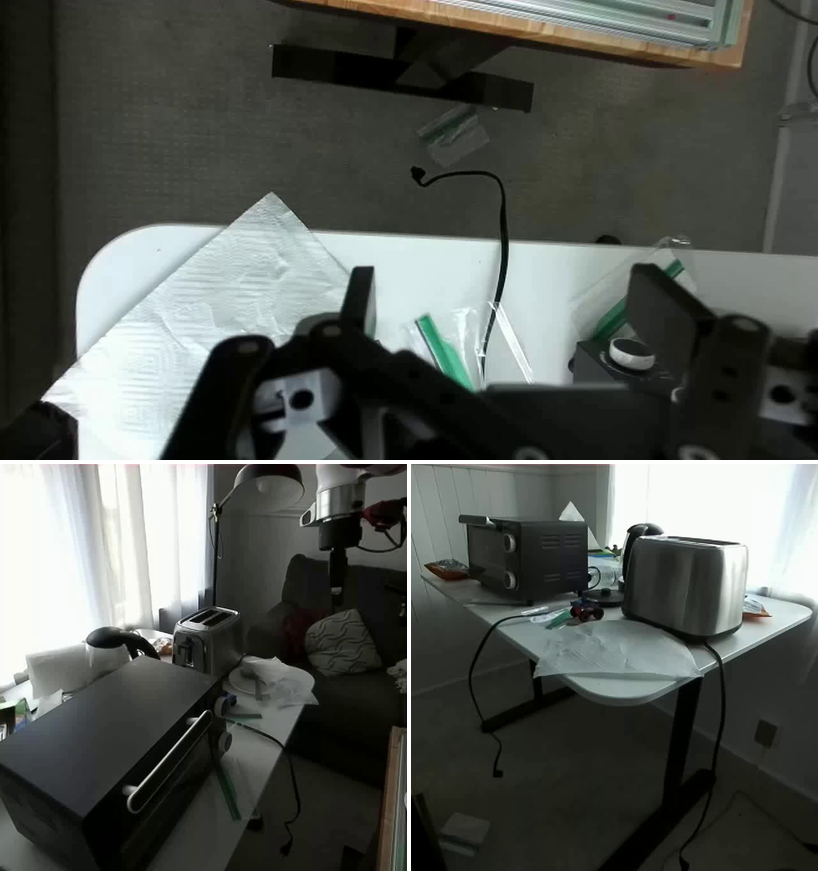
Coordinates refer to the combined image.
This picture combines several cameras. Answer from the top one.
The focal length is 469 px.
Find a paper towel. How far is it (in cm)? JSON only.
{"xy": [223, 288], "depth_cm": 43.9}
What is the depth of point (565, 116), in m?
1.34
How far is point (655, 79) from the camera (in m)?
1.39
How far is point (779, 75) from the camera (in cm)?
147.6
